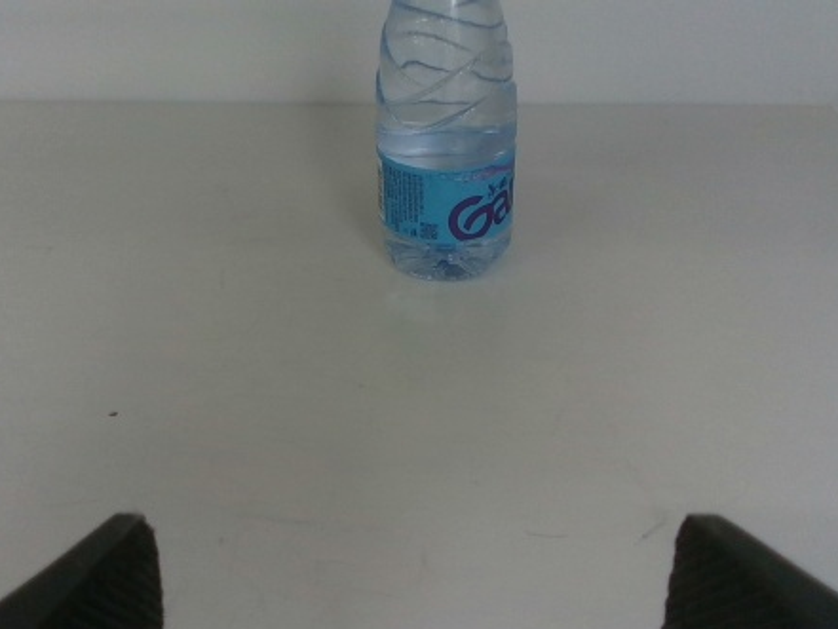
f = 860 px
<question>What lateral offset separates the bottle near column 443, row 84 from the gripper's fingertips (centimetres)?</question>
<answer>Right by 2.4 cm</answer>
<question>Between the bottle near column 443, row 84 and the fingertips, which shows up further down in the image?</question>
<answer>The fingertips</answer>
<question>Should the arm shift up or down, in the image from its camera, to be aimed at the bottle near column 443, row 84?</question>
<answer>Up</answer>
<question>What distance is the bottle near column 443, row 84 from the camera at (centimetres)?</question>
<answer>Approximately 37.8 cm</answer>
